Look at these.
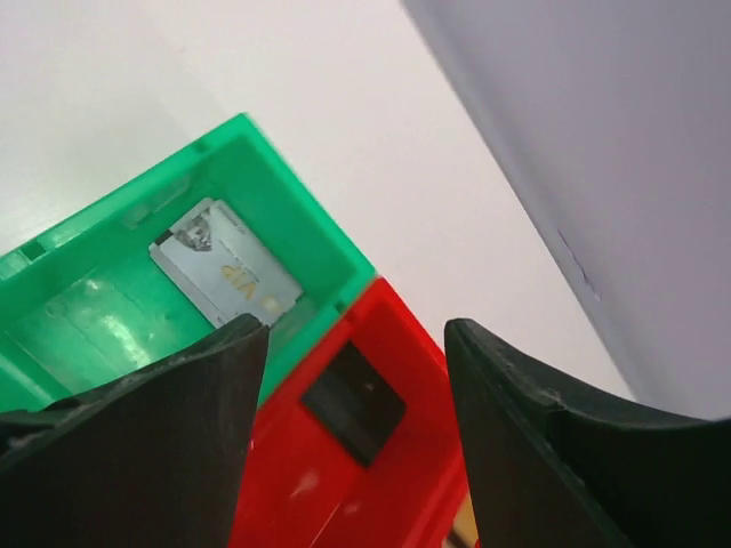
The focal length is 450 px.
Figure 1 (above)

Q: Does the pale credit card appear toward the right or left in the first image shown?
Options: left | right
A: left
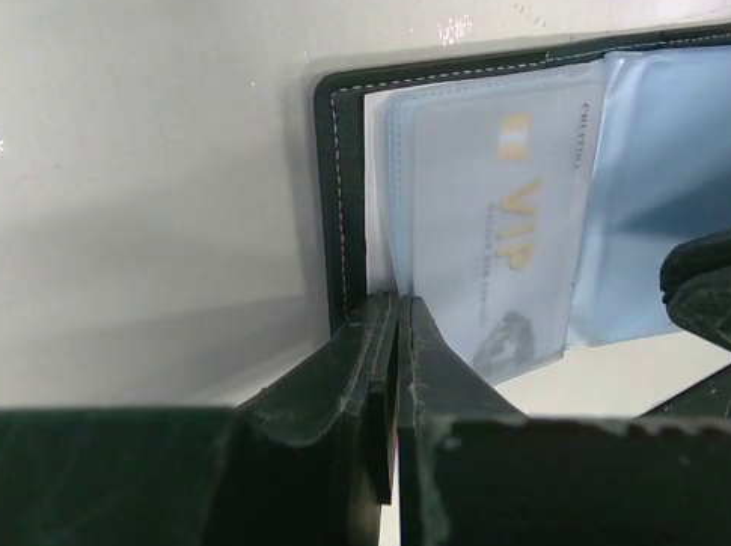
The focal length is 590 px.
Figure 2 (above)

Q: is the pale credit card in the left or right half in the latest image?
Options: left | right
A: right
